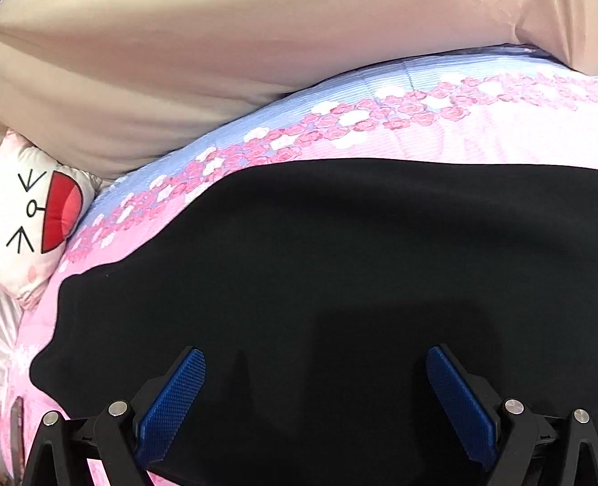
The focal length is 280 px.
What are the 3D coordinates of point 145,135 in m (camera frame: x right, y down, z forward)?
(-0.290, -0.209, 0.443)

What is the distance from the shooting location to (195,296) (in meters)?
0.182

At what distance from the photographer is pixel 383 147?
24.7 cm

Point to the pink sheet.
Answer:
[539,131]

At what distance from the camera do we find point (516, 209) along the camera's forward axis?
13.0cm

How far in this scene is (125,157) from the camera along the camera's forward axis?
489mm

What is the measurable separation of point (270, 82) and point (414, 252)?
363mm

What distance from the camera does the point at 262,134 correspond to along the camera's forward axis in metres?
0.370

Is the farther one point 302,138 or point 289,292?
point 302,138

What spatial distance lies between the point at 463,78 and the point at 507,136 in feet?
0.546

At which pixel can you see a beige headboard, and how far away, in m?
(179, 59), 0.307 m

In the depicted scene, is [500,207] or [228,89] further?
[228,89]

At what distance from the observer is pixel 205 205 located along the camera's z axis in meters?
0.221

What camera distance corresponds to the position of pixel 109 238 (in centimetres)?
38.2

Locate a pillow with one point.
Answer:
(22, 212)

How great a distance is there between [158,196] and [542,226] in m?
0.455

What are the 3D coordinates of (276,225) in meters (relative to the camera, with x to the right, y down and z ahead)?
(-0.015, -0.012, 0.188)

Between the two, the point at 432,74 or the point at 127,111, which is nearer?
the point at 432,74

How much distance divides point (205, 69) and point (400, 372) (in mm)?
429

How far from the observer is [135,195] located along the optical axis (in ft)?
1.467
